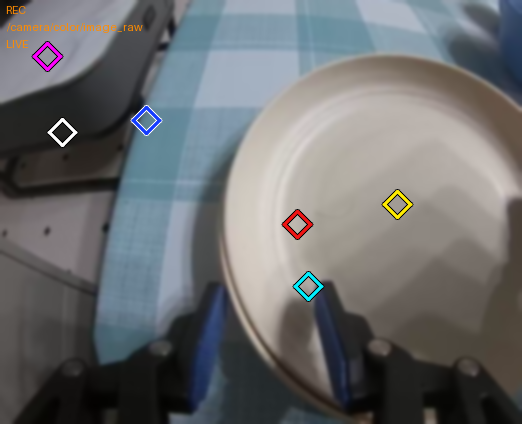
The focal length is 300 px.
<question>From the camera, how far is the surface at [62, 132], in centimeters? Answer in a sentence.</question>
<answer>From the lens, the surface at [62, 132] is about 46.6 cm away.</answer>
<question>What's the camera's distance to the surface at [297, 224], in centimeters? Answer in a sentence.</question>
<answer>The camera sees the surface at [297, 224] at a depth of 14.2 cm.</answer>
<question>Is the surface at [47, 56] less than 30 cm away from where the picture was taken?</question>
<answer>no</answer>
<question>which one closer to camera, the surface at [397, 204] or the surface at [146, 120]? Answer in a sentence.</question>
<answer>In the comparison between the surface at [397, 204] and the surface at [146, 120], the closer to the camera is the surface at [397, 204].</answer>
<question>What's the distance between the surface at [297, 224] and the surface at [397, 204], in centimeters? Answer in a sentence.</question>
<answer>Measured in 3D, the distance from the surface at [297, 224] to the surface at [397, 204] is 5.3 cm.</answer>
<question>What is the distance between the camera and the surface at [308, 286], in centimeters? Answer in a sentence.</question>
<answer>The camera is separated from the surface at [308, 286] by 13.0 cm.</answer>
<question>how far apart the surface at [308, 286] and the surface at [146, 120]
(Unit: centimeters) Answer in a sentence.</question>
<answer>The surface at [308, 286] and the surface at [146, 120] are 15.7 cm apart.</answer>
